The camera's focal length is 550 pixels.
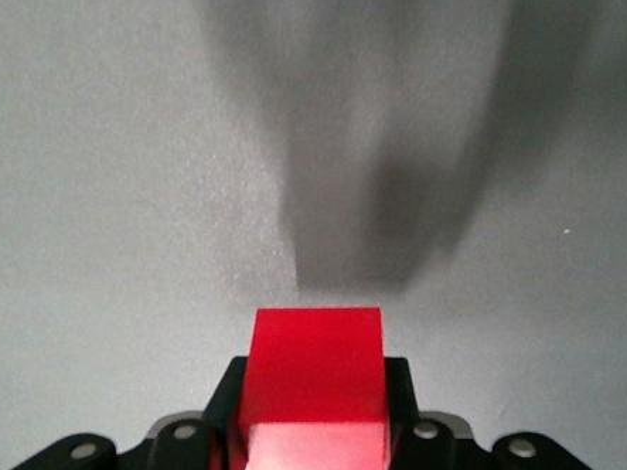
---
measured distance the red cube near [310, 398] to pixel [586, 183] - 91 mm.
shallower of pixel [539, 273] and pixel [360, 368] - Pixel [360, 368].
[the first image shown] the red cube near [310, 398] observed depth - 128 mm.
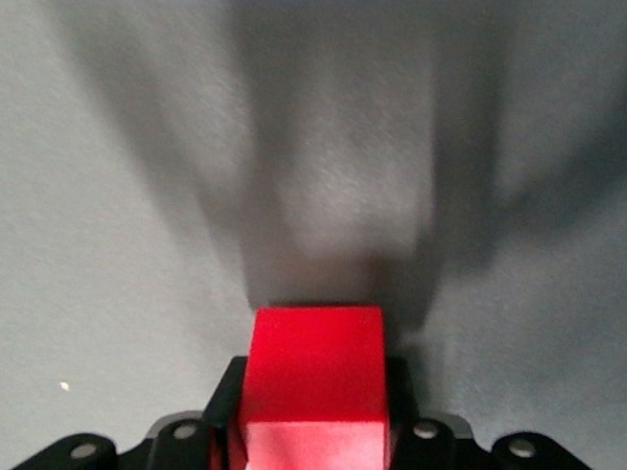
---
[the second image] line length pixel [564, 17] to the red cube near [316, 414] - 98 mm.
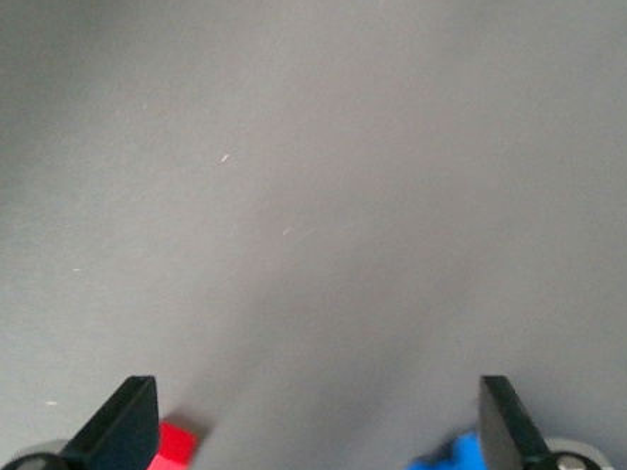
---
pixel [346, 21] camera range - 354 mm.
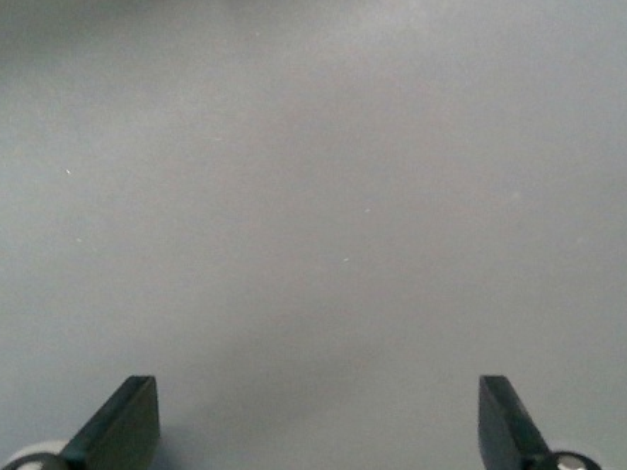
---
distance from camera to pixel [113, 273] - 578 mm.
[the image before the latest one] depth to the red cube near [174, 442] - 469 mm.
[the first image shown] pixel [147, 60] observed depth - 134 mm.
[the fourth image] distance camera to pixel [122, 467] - 135 mm.
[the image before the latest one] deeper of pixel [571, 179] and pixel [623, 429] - Pixel [623, 429].
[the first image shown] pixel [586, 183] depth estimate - 143 mm.
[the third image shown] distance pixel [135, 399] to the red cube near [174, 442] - 360 mm.
